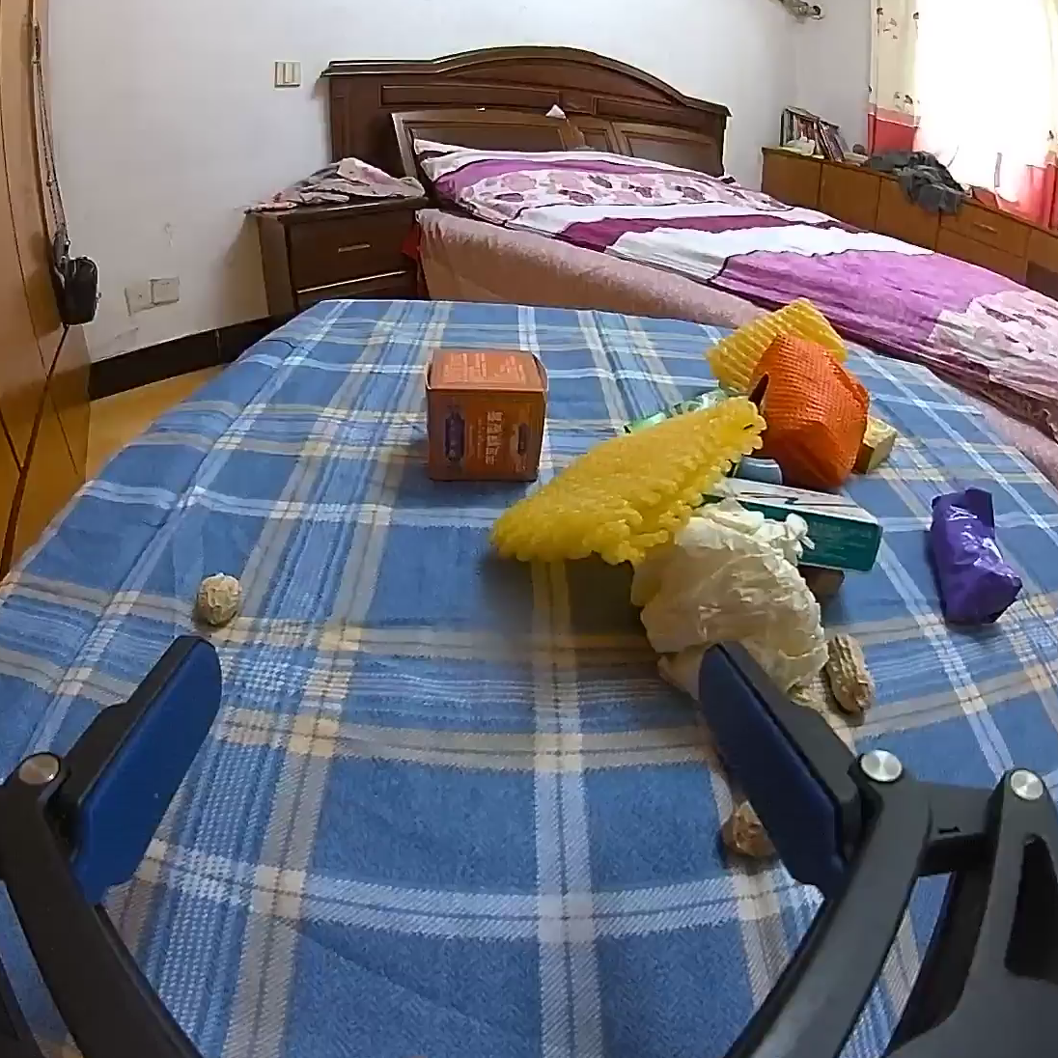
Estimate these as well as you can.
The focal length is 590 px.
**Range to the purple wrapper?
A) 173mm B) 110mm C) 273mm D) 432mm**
A

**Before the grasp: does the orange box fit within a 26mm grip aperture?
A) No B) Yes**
A

